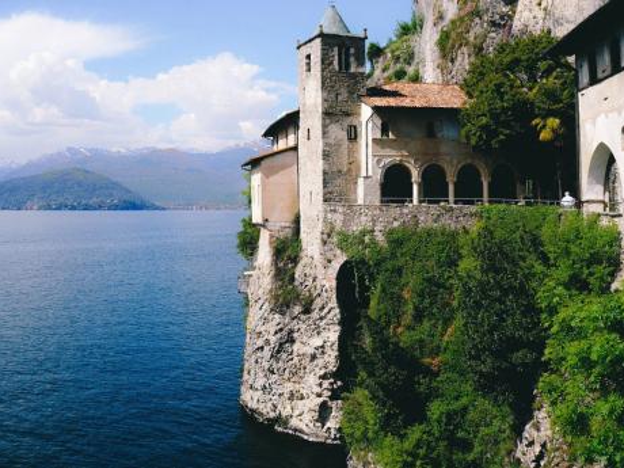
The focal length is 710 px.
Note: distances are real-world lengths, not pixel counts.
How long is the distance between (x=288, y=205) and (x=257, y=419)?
14550mm

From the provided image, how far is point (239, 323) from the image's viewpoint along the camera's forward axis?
73.2m

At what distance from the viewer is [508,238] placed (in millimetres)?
35187

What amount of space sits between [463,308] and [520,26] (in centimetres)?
2714

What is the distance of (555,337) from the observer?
28687mm

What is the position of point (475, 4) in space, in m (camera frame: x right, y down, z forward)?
(13.45, -18.86, 58.72)

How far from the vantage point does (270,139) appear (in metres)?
61.5

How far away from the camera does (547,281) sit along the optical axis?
30.5 meters

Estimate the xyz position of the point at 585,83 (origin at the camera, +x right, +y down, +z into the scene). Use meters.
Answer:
(13.40, -7.38, 35.00)

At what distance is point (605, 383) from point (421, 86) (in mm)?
30268

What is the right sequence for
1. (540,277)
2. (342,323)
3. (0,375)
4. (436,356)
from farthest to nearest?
(0,375) > (342,323) > (436,356) > (540,277)

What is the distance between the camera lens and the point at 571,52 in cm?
3603

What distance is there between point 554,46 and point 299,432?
26.7 meters

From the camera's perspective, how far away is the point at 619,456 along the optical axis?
20328 mm

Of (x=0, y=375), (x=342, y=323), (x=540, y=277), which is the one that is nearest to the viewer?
(x=540, y=277)

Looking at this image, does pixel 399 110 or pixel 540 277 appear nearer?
pixel 540 277

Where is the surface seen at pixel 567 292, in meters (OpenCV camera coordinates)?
(10.59, 2.42, 29.56)

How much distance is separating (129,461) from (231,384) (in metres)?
14.3

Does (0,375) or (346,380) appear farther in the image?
(0,375)

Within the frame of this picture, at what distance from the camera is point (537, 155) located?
151 ft

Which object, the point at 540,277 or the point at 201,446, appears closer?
the point at 540,277

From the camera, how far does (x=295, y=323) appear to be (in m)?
45.7

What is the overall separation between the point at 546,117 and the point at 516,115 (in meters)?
1.78
